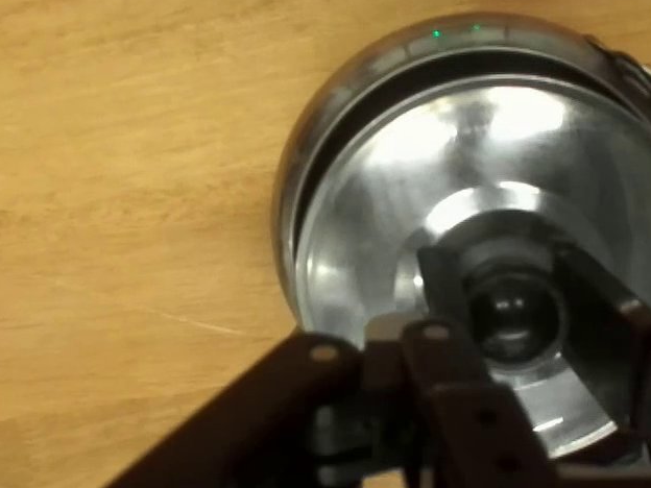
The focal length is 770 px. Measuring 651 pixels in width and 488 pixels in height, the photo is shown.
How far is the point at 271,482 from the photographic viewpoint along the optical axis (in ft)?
0.333

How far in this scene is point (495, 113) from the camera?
0.163m

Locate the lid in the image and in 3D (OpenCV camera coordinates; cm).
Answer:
(380, 194), at (1.2, -1.1, 17.2)

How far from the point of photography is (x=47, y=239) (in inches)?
10.91

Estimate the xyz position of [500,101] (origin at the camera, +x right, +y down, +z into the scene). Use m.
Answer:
(0.038, -0.031, 0.162)

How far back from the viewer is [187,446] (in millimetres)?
100

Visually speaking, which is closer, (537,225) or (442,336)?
(442,336)

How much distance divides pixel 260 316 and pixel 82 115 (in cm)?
9.2

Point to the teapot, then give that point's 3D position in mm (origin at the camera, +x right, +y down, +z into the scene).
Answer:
(322, 114), at (0, -31, 180)

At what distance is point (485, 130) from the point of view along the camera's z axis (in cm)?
16.4

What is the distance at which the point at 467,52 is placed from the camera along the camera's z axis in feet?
0.549

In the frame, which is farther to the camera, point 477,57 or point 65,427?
point 65,427

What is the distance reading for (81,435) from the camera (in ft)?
0.971

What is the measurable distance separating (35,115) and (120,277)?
6.2cm

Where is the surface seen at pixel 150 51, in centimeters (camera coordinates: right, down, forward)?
(-5.7, -6.4, 25.6)

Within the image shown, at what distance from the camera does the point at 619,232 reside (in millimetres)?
167

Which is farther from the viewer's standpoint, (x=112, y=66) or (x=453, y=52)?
(x=112, y=66)

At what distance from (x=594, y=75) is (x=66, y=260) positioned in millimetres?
193

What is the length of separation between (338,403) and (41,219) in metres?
0.193
